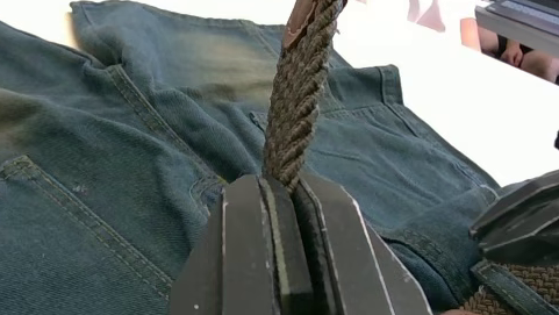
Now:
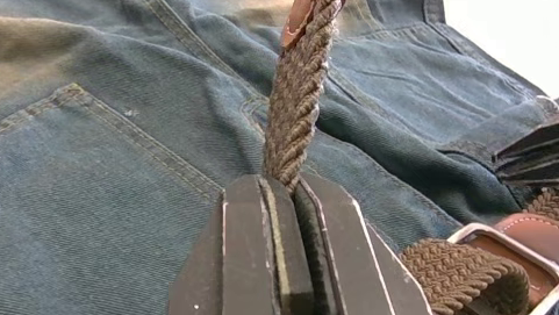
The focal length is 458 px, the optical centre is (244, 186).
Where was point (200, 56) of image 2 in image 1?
[156, 131]
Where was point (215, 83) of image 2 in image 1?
[167, 162]
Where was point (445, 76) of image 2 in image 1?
[399, 158]
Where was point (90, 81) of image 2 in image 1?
[40, 154]
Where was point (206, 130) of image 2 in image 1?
[153, 210]
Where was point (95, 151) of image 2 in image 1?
[36, 230]
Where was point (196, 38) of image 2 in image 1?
[155, 113]
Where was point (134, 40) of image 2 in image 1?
[89, 114]
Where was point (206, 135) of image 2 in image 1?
[153, 215]
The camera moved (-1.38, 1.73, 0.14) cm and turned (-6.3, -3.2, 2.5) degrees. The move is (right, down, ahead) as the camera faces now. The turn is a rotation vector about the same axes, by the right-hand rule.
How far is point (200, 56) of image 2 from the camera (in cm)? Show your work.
Same point in image 1: (156, 131)
Lens distortion: small
Without the rotation = (156, 131) rotated by (6.3, 3.2, -2.5) degrees = (177, 83)
Parallax in y = 83 - 56 = 27 px
Pixels from centre = 83 - 186 = -103 px
Depth = (focal length * move down - pixels from centre * move ahead) / parallax = (458 * 1.73 - (-103) * 0.14) / 27 = (792.34 - (-14.42)) / 27 = 806.76 / 27 = 29.9 cm
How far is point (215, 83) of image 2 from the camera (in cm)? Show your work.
Same point in image 1: (167, 162)
Lens distortion: small
Without the rotation = (167, 162) rotated by (6.3, 3.2, -2.5) degrees = (190, 114)
Parallax in y = 114 - 83 = 31 px
Pixels from centre = 114 - 186 = -72 px
Depth = (focal length * move down - pixels from centre * move ahead) / parallax = (458 * 1.73 - (-72) * 0.14) / 31 = (792.34 - (-10.08)) / 31 = 802.42 / 31 = 25.9 cm
